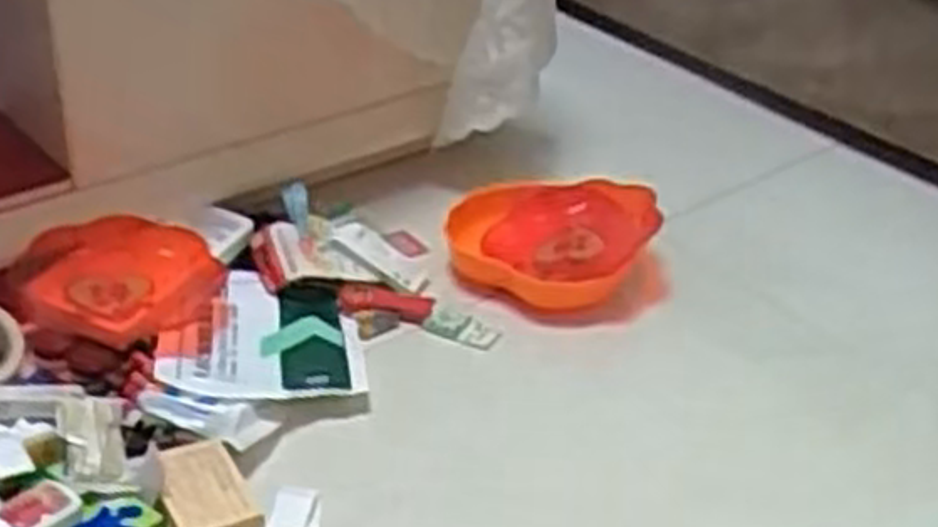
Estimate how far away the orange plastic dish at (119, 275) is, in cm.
131.7
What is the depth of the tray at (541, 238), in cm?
147.3
